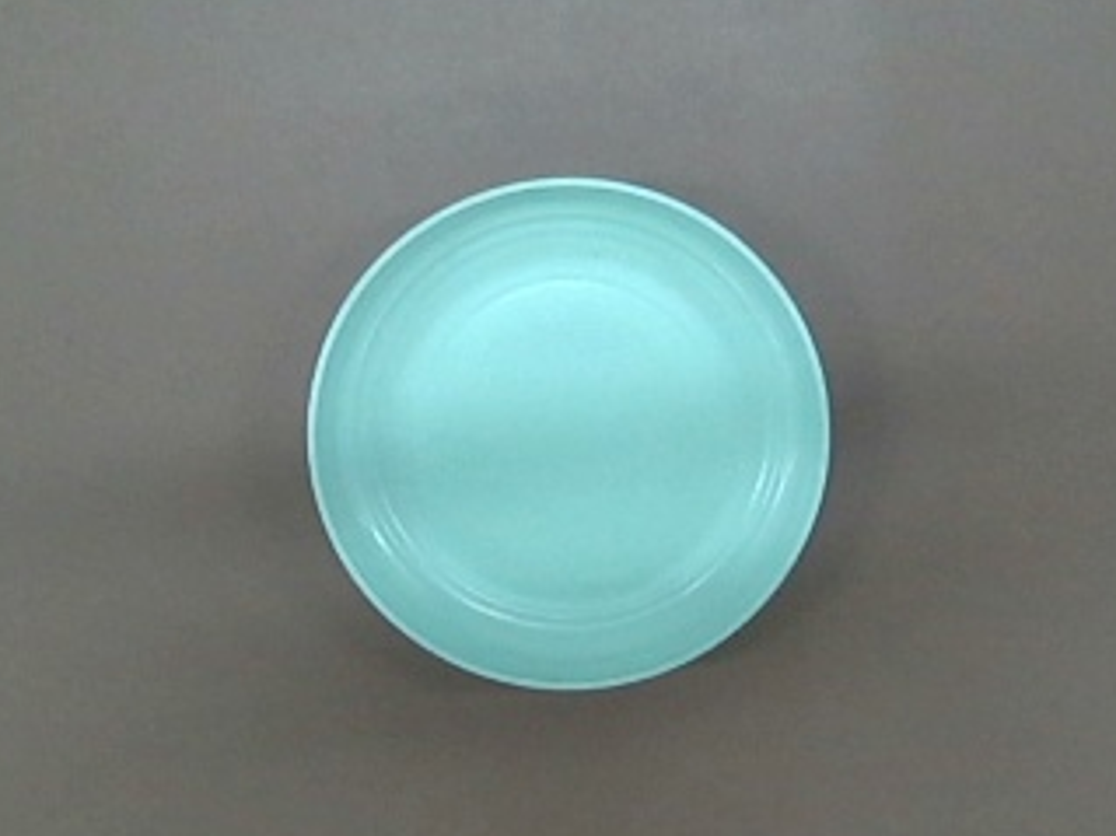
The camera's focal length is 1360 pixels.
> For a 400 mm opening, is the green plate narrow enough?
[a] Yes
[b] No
a
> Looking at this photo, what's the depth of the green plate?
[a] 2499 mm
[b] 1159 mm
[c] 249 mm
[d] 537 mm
d
